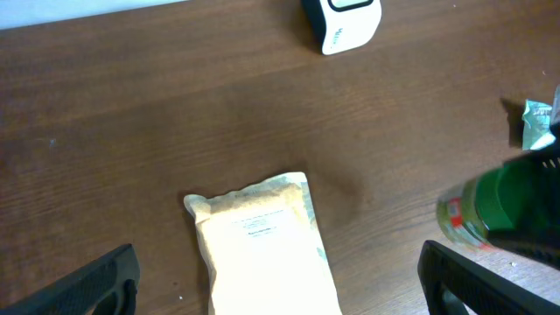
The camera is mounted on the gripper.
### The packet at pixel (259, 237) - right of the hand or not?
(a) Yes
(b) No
b

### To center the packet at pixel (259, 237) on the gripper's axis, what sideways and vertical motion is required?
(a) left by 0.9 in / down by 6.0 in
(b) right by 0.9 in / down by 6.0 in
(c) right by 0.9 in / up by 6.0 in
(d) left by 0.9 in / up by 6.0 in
a

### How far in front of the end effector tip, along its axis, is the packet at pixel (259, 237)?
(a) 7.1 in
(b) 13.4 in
a

